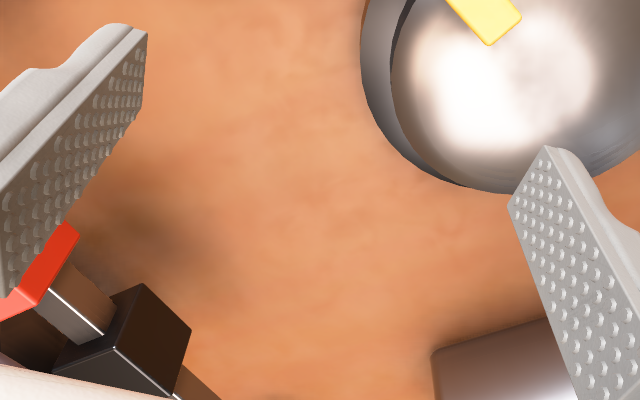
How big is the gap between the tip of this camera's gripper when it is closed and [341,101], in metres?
0.138

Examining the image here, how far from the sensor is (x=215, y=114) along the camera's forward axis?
28.7 centimetres

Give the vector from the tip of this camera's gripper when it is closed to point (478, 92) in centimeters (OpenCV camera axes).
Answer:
(5.8, -2.4, 7.6)

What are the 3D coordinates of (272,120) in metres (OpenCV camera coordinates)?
(-0.025, -0.042, 0.288)

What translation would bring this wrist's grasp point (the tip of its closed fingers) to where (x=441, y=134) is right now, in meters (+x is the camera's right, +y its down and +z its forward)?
(0.047, -0.009, 0.090)

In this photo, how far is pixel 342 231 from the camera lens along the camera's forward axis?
33.1cm

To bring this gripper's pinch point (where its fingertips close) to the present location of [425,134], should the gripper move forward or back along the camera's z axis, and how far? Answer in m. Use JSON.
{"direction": "forward", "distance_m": 0.092}

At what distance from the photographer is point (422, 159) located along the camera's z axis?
0.274 meters

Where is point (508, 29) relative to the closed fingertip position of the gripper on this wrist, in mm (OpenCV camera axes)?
(64, -43, 56)

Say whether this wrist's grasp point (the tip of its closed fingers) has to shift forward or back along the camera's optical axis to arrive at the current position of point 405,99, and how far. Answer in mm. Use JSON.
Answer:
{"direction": "forward", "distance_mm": 85}

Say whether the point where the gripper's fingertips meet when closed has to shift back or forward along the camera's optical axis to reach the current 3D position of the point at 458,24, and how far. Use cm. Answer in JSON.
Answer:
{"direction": "forward", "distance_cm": 6.2}

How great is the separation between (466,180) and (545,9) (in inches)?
3.24

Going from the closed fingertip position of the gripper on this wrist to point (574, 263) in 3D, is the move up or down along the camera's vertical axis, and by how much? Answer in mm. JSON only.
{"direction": "down", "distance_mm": 33}

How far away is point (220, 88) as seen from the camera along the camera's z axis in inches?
10.96

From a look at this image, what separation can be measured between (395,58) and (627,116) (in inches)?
3.90

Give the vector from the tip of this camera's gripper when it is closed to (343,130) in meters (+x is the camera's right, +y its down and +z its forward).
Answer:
(0.007, -0.017, 0.144)

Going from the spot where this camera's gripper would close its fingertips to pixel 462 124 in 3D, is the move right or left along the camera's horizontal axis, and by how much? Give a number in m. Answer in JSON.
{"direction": "right", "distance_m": 0.055}

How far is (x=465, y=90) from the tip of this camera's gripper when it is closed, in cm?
9.6

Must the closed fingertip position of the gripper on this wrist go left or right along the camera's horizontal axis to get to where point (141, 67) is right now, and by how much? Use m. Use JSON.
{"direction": "left", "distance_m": 0.050}

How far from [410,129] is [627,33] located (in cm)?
8.9
